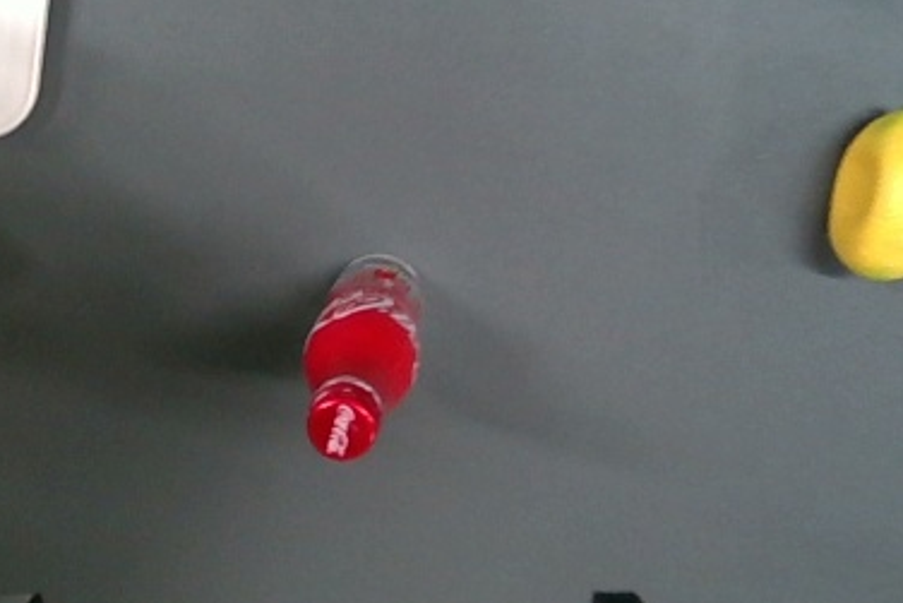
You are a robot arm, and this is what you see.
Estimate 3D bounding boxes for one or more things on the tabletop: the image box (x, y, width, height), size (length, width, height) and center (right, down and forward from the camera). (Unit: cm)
- red soda bottle: [303, 255, 117, 206], [4.4, 4.1, 19.0], [-3.8, 1.2, 43.6] cm

